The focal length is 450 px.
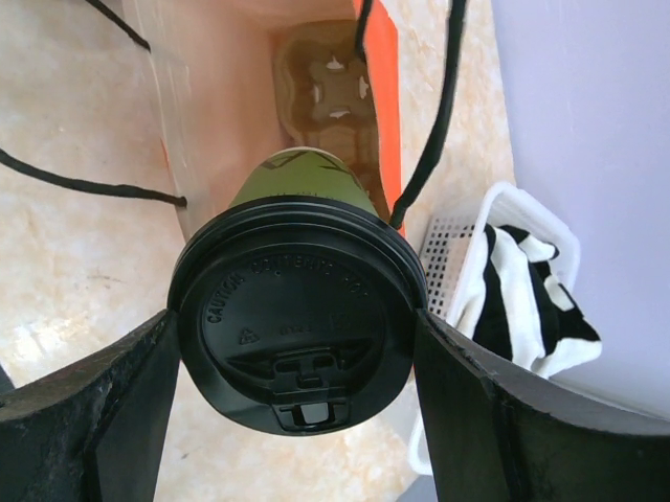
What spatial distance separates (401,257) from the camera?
13.8 cm

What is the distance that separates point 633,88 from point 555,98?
0.095m

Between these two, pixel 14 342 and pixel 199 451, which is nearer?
pixel 14 342

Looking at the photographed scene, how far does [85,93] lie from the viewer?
344mm

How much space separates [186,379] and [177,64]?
0.287 m

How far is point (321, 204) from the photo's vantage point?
133 mm

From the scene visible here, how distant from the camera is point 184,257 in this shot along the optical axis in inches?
5.25

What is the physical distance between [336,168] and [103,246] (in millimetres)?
259

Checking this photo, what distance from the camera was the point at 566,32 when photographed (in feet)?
1.972

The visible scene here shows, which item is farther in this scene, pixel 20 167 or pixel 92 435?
pixel 20 167

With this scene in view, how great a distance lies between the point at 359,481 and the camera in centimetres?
60.2

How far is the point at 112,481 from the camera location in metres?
0.086

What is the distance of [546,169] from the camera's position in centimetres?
70.4

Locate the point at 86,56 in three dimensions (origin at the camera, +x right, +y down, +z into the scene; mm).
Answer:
(-194, -152, 341)

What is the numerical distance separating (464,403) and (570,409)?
0.029 m

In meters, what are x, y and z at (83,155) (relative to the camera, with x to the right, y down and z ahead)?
(-0.200, -0.076, 0.348)

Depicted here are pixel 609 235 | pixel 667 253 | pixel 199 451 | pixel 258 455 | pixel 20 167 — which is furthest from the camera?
pixel 609 235
